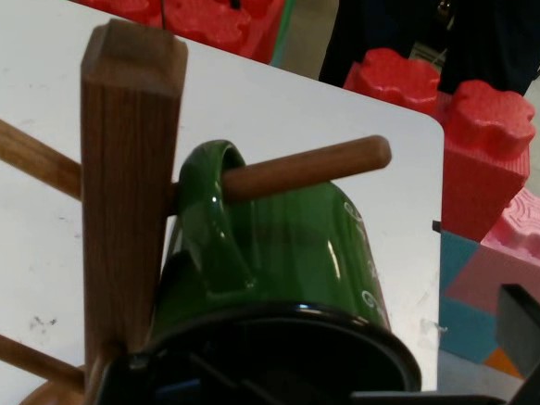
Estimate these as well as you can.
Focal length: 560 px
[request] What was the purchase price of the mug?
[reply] The purchase price of the mug cannot be determined from the photo.
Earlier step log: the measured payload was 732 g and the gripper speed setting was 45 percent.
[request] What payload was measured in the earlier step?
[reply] The payload measured in the earlier step was 732 g.
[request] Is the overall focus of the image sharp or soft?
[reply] Soft
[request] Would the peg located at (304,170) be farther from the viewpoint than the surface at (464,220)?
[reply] Nope.
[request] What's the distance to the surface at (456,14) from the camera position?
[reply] 40.0 inches.
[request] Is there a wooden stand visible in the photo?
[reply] Yes, there is.
